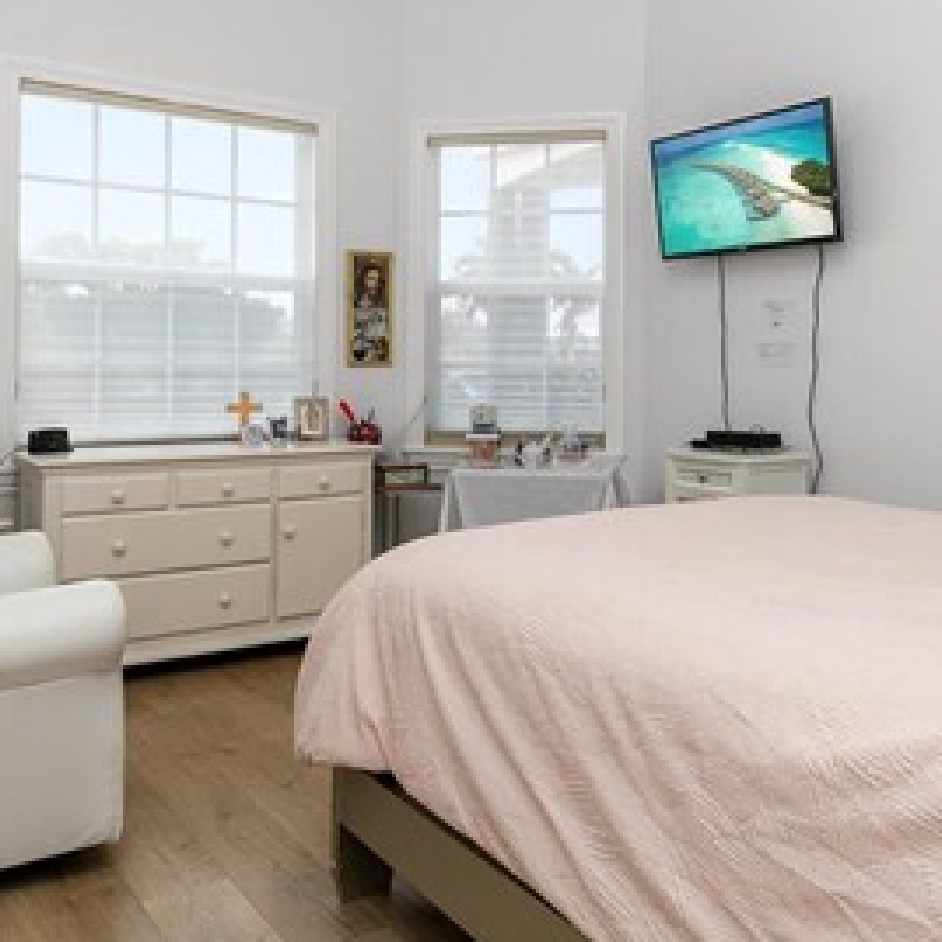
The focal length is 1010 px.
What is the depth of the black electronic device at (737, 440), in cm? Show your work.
Edge pixels: (689, 442), (784, 444)
Real size ≈ 36.2 cm
Apparent size = √((784 - 689)² + (444 - 442)²) = 95 px
Depth = focal length · real size / apparent size = 1010 · 36.2 / 95 = 384.9 cm
